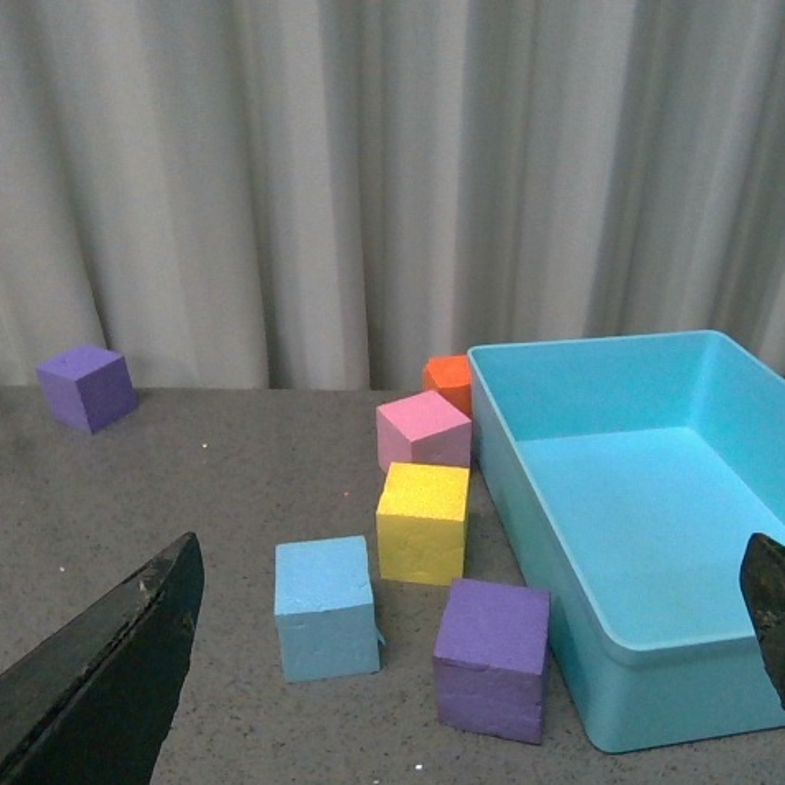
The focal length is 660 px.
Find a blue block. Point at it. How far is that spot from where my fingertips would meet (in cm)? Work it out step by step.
Where the fingertips would meet: at (456, 551), depth ≈ 10.0 cm
Blue block: at (325, 606), depth ≈ 37.4 cm
Forward = object depth − fingertip depth = 37.4 − 10.0 = 27.4 cm
Right of the fingertips ≈ -5.3 cm
Down from the fingertips ≈ 9.3 cm
Distance = √(forward² + right² + down²) = √(27.4² + (-5.3)² + 9.3²) = 29.4 cm
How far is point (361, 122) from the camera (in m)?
0.611
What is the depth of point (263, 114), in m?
0.607
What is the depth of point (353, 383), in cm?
72.3
